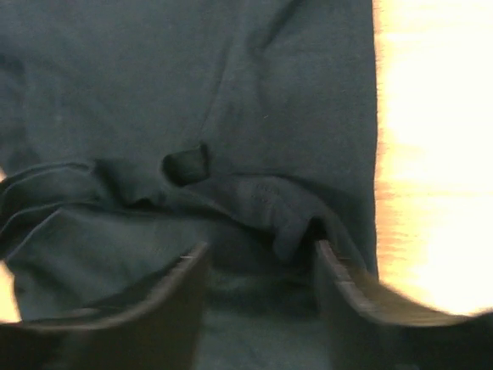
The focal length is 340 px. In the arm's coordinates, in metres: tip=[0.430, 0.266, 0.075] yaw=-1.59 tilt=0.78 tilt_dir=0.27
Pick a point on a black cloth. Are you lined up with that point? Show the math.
Black cloth: at (172, 125)
Going straight down, the gripper lands at: (277, 237)
Error right in the picture ≈ -0.058 m
Error up in the picture ≈ 0.059 m
Picture right, in the arm's axes = (cos(yaw), sin(yaw)) = (cos(-1.59), sin(-1.59)) = (-0.019, -1.000)
Picture up, in the arm's axes = (-sin(yaw), cos(yaw)) = (1.000, -0.019)
Move = error right × picture right + error up × picture up = -0.058 × (-0.019, -1.000) + 0.059 × (1.000, -0.019) = (0.060, 0.057) m
Goal = tip + move = (0.430, 0.266) + (0.060, 0.057) = (0.490, 0.323) m
Length of the move = √(0.060² + 0.057²) = 0.083 m
Lined up (within 0.02 m)? 0.083 ≥ 0.02, so no
